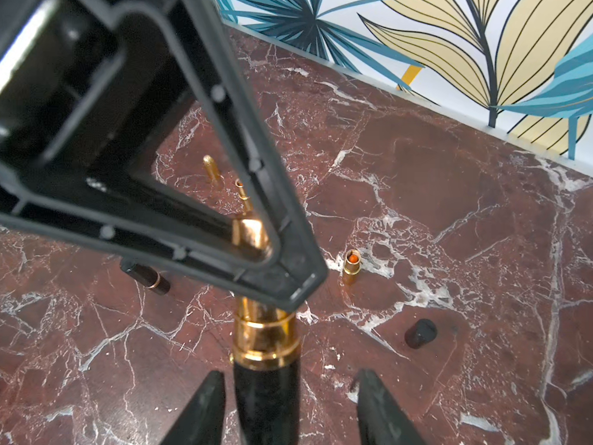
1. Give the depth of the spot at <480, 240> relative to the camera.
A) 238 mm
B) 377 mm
B) 377 mm
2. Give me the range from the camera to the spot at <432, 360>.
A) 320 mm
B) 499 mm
A) 320 mm
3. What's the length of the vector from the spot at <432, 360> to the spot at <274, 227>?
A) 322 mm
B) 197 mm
A) 322 mm
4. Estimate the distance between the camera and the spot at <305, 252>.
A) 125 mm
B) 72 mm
B) 72 mm
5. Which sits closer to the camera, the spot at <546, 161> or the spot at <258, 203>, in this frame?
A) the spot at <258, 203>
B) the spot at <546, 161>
A) the spot at <258, 203>
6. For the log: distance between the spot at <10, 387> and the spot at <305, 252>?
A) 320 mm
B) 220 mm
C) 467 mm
C) 467 mm
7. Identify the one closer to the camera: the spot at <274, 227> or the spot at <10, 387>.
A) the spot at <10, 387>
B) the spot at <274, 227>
B) the spot at <274, 227>
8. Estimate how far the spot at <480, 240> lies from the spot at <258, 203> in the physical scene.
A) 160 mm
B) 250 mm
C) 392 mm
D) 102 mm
C) 392 mm
